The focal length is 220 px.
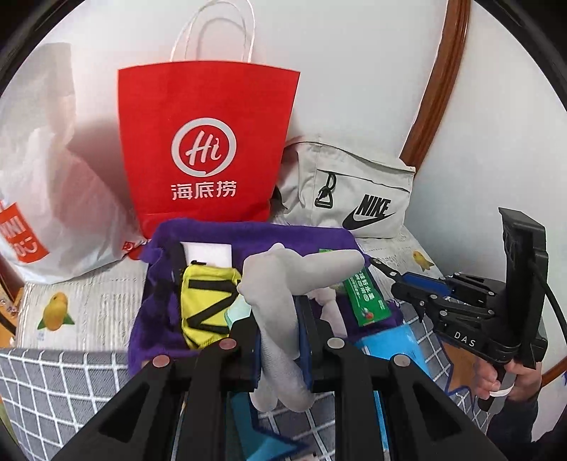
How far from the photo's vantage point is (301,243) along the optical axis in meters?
0.370

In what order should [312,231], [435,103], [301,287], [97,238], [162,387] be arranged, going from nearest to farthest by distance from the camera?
[162,387], [301,287], [97,238], [312,231], [435,103]

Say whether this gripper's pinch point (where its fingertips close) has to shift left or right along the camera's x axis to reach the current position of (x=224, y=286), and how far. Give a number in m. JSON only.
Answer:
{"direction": "left", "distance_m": 0.063}

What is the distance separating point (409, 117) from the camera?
47.8 centimetres

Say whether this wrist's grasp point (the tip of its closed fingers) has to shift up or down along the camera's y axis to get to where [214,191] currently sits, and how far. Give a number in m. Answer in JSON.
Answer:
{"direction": "up", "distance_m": 0.115}

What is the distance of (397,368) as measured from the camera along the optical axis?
6.0cm

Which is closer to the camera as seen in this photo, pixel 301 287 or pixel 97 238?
pixel 301 287

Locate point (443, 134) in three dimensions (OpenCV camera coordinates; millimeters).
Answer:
(489, -334, 449)

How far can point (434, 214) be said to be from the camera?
0.550 metres

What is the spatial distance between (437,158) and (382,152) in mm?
278

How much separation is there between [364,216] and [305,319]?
348 mm

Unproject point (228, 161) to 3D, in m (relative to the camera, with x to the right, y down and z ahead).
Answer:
(-0.070, -0.115, 0.271)

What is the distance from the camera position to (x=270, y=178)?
318mm

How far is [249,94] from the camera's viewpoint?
213 millimetres

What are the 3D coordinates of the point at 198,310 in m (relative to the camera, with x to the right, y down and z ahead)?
(-0.090, 0.070, 0.222)

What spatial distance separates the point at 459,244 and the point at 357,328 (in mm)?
488

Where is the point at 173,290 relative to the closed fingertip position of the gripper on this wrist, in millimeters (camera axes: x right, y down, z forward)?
(-123, 16, 96)

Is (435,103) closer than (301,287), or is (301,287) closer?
(301,287)

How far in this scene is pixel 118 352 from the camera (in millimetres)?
178

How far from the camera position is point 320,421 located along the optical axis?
0.624 feet

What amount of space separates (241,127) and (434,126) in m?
0.595

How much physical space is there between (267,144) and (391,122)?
1.424 ft

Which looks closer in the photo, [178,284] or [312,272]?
[312,272]

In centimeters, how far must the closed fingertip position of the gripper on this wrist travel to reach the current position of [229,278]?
12.8

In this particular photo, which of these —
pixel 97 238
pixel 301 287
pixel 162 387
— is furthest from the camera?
pixel 97 238

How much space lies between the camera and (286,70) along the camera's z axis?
0.202 meters
